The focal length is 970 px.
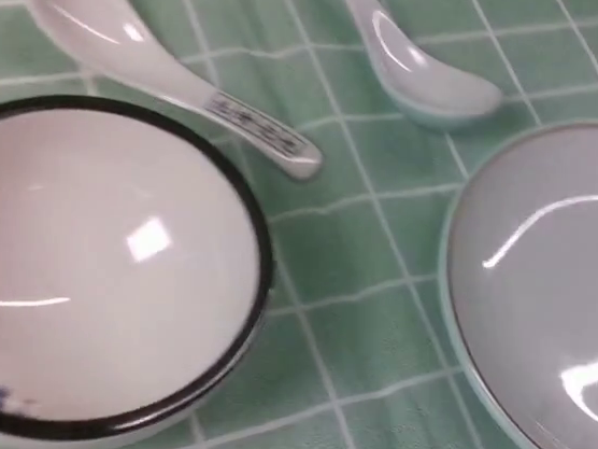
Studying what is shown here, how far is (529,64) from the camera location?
46.1cm

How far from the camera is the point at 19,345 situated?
0.31 m

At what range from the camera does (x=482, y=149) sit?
0.42 metres

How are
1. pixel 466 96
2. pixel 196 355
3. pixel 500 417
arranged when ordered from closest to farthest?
pixel 196 355 → pixel 500 417 → pixel 466 96

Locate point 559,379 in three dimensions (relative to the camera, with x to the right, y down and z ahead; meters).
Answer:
(0.098, 0.058, 0.357)

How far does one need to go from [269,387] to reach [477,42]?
21.0 cm

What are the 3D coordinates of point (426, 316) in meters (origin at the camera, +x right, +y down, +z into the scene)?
(0.049, 0.035, 0.369)

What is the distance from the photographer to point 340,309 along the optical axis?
1.188 feet

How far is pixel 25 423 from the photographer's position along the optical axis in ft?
0.87

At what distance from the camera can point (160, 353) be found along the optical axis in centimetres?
31.0

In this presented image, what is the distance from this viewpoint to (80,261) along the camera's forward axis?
0.33 metres

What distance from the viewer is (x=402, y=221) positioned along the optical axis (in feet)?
1.28

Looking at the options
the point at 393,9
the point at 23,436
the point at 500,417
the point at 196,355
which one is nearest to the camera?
the point at 23,436

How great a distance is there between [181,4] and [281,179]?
0.10 metres

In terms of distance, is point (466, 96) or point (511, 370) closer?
point (511, 370)

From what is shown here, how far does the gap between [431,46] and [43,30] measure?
17.1cm

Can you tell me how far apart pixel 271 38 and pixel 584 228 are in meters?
0.16

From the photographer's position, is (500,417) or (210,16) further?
(210,16)

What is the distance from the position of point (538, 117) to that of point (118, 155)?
20.5cm

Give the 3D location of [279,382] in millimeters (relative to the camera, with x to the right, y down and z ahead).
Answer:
(-7, 56, 341)

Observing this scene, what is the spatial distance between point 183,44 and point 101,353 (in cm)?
15.4

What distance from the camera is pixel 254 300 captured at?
0.30 metres
